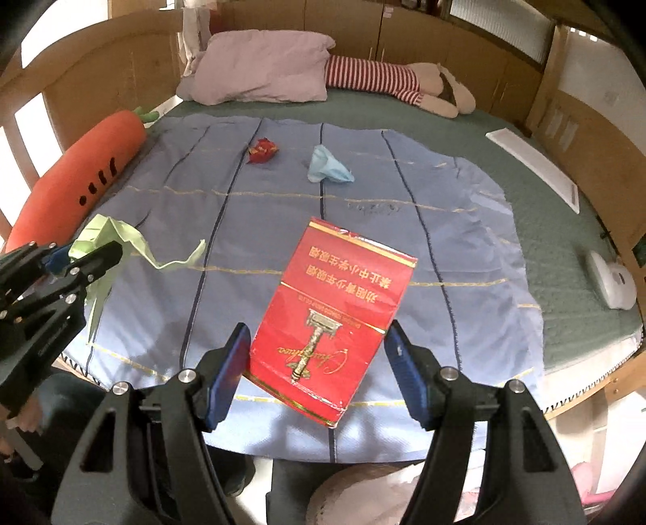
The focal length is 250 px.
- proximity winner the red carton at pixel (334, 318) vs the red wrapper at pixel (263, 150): red carton
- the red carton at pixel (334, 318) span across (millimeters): 55
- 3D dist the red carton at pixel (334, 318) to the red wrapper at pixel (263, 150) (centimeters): 43.6
